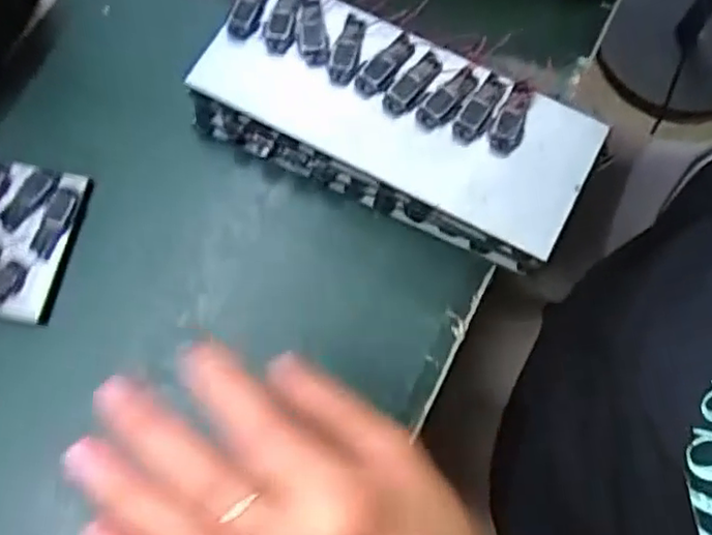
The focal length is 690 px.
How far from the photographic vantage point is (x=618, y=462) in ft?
1.292

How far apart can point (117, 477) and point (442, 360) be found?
0.556 feet

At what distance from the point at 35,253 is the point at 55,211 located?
0.023m

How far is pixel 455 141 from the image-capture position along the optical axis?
1.126 feet

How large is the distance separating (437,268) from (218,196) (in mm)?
127

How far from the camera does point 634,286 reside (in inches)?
17.02

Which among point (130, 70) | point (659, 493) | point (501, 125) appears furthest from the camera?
point (130, 70)

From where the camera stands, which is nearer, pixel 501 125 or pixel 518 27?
pixel 501 125

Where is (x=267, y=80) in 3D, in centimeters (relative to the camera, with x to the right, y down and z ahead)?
(-4.6, -9.7, 35.6)

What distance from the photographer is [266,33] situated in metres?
0.356

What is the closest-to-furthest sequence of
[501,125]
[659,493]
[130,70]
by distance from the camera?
[501,125], [659,493], [130,70]

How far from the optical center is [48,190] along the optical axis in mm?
368

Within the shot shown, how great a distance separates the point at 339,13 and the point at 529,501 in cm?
29.8

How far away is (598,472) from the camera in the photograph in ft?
1.303

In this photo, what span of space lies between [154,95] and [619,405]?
333 millimetres

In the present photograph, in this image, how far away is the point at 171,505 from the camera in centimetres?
23.8

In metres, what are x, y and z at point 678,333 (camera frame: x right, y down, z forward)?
(0.172, 0.035, 0.363)

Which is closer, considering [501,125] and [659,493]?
[501,125]

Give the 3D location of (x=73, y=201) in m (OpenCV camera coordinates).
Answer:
(-0.148, -0.035, 0.365)

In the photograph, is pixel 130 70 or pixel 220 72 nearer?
pixel 220 72

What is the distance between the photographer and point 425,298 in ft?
1.179

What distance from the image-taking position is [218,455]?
0.244 metres

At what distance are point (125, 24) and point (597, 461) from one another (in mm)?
380
